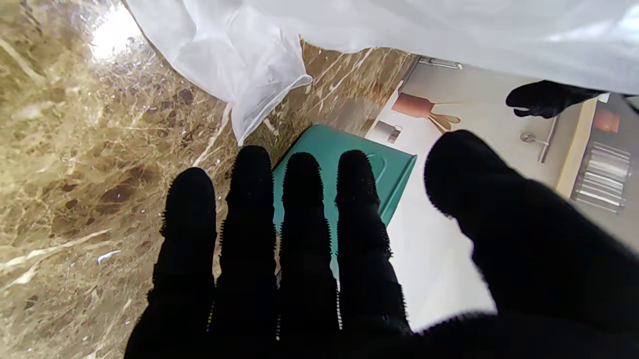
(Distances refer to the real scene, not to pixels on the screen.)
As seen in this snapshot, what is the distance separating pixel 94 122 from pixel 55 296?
0.124 metres

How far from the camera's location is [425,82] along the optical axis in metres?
0.814

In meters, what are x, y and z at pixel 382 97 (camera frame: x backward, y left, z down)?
(-0.643, -0.171, -0.191)

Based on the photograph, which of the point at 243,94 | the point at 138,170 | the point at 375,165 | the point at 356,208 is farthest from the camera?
the point at 375,165

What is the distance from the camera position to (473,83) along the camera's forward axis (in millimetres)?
777

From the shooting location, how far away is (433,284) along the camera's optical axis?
59.4 centimetres

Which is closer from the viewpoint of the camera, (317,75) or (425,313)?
(317,75)

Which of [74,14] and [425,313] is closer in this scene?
[74,14]

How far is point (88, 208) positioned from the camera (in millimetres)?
173

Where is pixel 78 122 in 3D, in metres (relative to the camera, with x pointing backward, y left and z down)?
(-0.148, 0.127, -0.030)

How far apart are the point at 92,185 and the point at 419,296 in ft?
2.020

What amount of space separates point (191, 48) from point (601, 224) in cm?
81.5

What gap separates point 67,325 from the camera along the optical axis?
0.196 meters

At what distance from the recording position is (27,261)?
0.513 ft

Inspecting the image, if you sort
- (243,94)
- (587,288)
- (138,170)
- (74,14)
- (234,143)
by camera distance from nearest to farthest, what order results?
(587,288)
(74,14)
(138,170)
(243,94)
(234,143)

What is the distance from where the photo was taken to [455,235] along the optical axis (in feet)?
2.052

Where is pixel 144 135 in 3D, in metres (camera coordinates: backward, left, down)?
(-0.184, 0.112, -0.029)

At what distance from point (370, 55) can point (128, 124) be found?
1.302ft

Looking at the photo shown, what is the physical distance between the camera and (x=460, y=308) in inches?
22.23

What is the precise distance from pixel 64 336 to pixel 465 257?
0.666 meters

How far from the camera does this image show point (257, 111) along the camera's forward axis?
257 mm

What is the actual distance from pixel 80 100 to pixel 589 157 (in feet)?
2.999

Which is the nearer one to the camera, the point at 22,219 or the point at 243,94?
the point at 22,219
